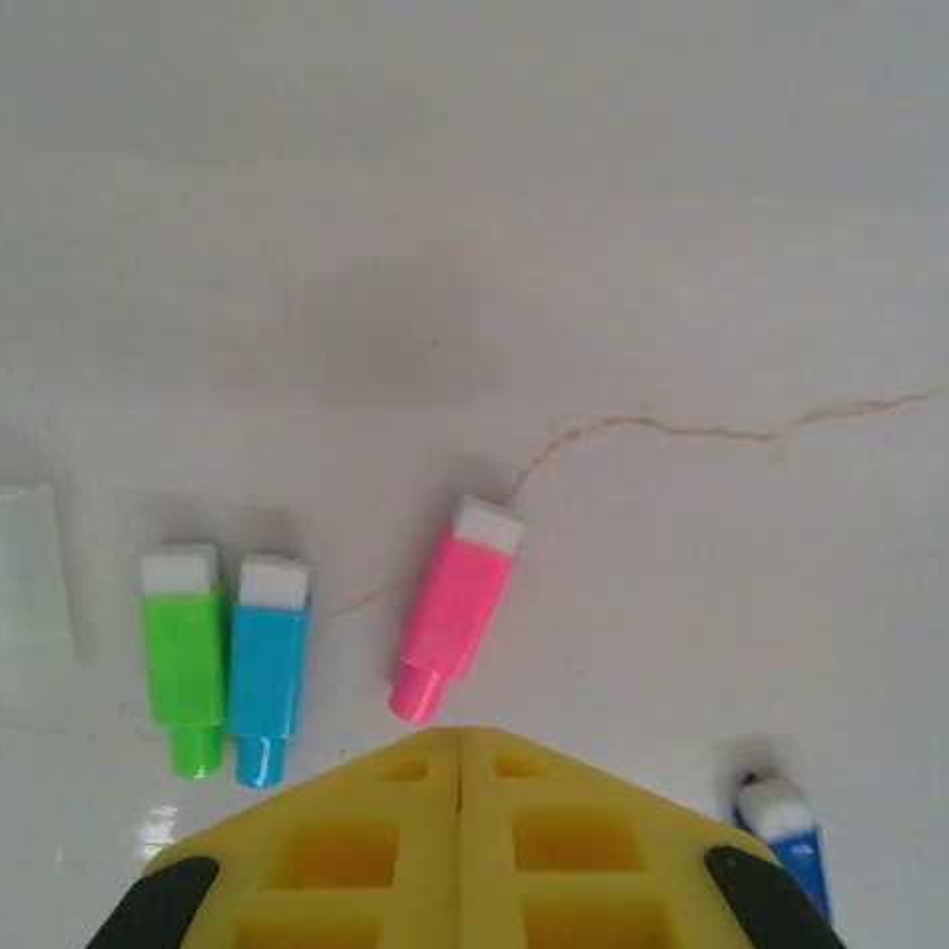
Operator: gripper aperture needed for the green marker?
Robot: 13 millimetres
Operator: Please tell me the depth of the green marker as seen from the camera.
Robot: 131 millimetres
